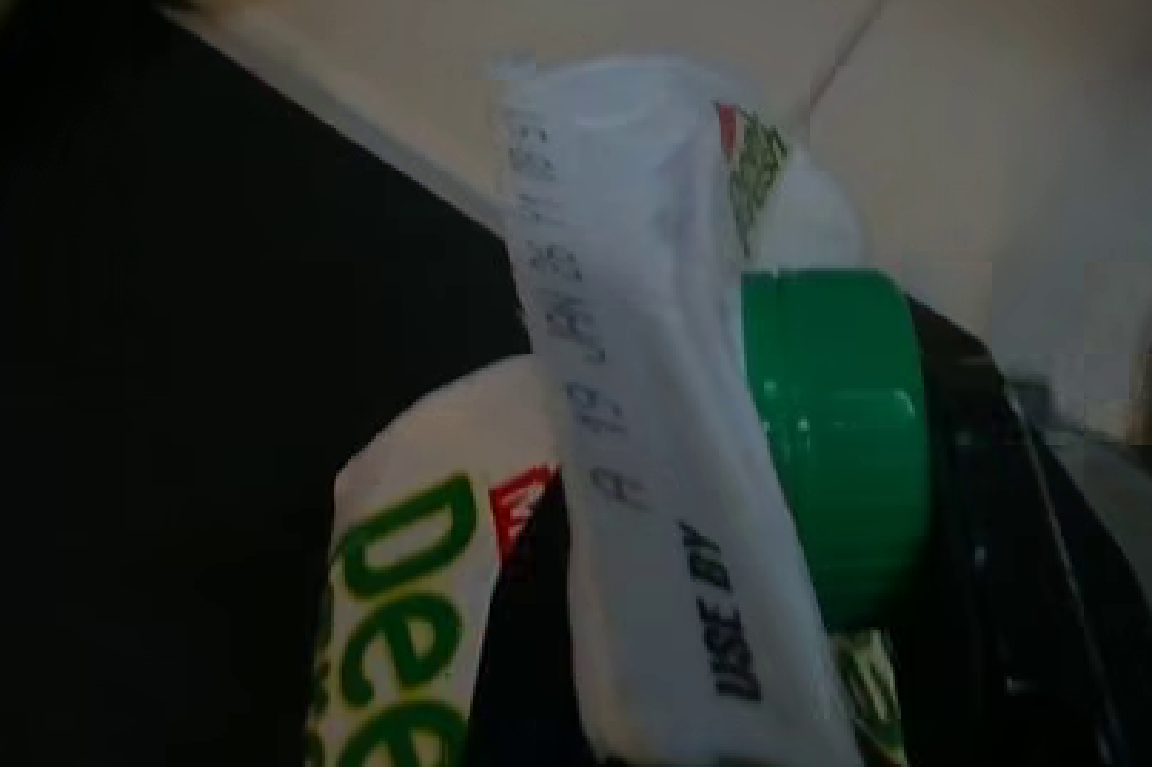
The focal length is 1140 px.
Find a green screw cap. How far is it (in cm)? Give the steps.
Pixel: (842, 429)
Edges: (825, 268), (861, 628)
Apparent size = sqrt((861 - 825)^2 + (628 - 268)^2) = 362 px
True size: about 2.6 cm
Distance from the camera = focal length * true size / apparent size = 1140 * 2.6 / 362 = 8.2 cm
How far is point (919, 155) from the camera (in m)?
0.612
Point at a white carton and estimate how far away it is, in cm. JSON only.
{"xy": [648, 471], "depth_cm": 6.7}
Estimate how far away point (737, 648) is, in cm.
6.4
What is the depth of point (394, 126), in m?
0.603
